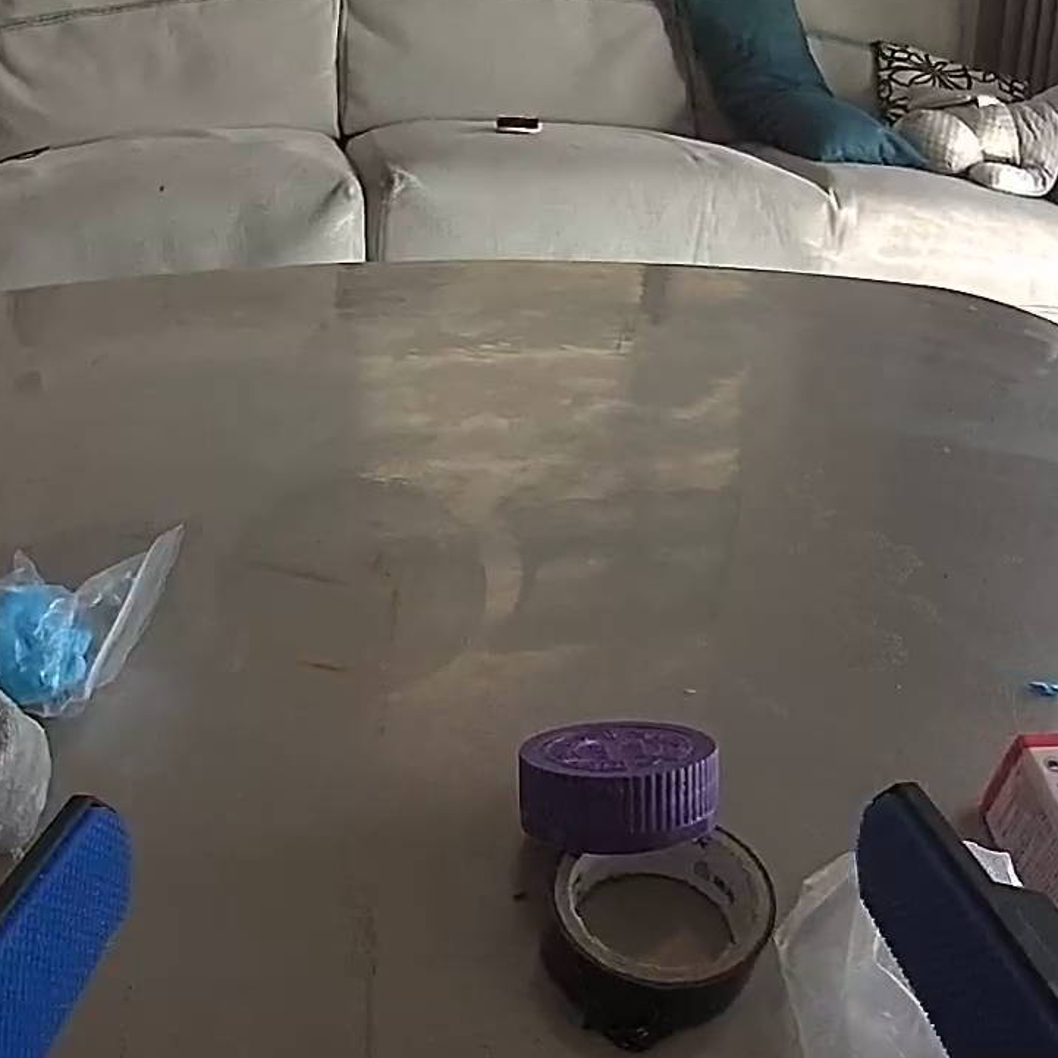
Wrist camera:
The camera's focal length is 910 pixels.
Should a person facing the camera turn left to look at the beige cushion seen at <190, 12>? No
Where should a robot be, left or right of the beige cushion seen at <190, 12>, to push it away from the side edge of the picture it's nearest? Left
